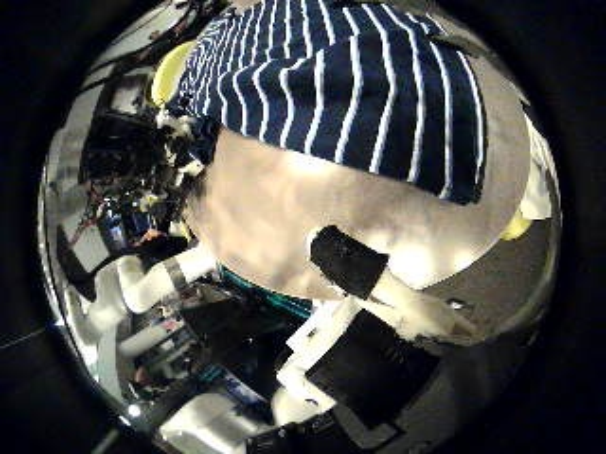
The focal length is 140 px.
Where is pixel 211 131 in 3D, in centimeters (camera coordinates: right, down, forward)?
(-14.4, -15.2, 18.7)

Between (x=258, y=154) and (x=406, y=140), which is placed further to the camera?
(x=258, y=154)

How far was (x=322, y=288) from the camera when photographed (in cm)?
16.7

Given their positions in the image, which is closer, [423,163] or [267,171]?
[423,163]

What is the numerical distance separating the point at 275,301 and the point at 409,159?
382 mm

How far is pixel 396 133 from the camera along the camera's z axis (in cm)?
8.1

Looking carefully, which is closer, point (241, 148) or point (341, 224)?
point (341, 224)

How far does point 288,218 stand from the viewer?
0.163 meters

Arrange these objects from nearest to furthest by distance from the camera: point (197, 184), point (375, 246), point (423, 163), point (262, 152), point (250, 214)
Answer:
1. point (423, 163)
2. point (375, 246)
3. point (262, 152)
4. point (250, 214)
5. point (197, 184)

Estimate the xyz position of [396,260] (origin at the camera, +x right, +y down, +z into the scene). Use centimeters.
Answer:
(9.3, 3.5, 11.5)

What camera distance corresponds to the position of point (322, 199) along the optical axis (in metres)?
0.136

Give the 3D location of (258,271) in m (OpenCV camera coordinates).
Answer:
(-0.065, 0.080, 0.224)

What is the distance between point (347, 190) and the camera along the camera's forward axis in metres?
0.122

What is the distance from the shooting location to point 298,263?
0.175 metres

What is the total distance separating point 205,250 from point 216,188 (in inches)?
11.29

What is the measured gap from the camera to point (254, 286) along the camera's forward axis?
0.361 meters

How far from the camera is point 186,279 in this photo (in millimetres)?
334

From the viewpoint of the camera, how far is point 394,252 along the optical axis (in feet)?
0.375

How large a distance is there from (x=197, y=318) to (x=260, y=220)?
1.254 ft

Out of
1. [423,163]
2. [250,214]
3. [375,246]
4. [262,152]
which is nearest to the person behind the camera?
[423,163]

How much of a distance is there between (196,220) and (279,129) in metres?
0.305

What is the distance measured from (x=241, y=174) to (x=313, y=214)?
0.116 m

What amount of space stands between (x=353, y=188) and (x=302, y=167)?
2.14 inches
